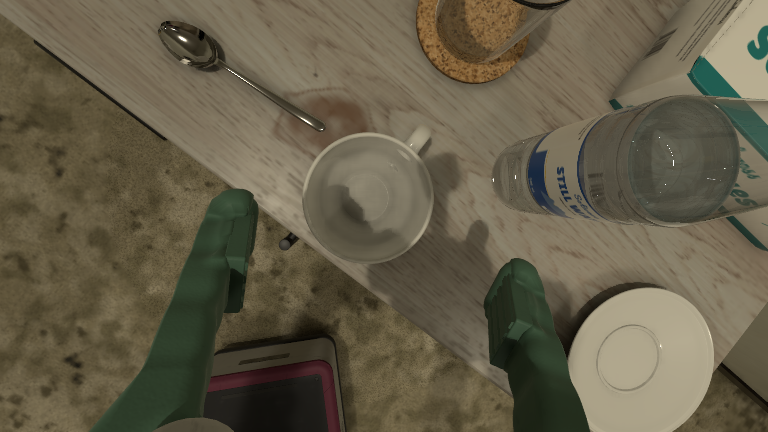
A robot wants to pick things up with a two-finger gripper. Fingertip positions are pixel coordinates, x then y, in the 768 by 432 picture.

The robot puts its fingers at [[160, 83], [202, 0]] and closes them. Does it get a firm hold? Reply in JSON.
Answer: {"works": true}

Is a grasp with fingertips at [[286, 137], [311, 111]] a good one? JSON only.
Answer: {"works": false, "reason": "slips"}

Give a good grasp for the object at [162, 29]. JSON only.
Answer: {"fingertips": [[223, 89], [245, 59]]}

